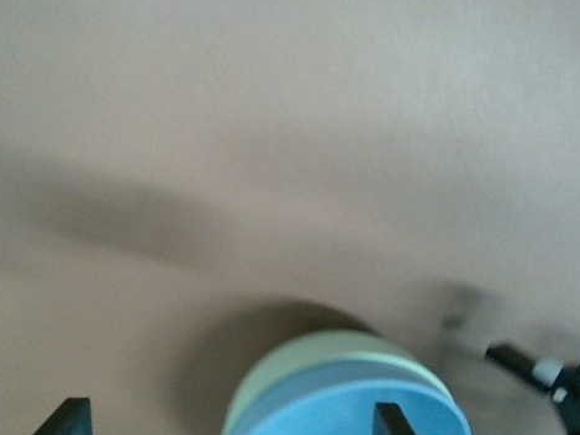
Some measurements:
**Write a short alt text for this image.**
Nested green and blue round dishes on a plain pale surface, seen from above near dark gripper tips.

**How far back from the lens is point (x=365, y=287)? I need it in millimeters.**
~279 mm

**How far away does the pale green bowl at pixel (x=278, y=377) sit from the point where this was shot? I need it in millimeters.**
~230 mm

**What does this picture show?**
Round pale green and blue dishes, nested together and partly cut off by the bottom edge, sit on a plain light surface with dark gripper parts in view.

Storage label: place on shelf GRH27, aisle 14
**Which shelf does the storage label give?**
The label gives shelf GRH27.

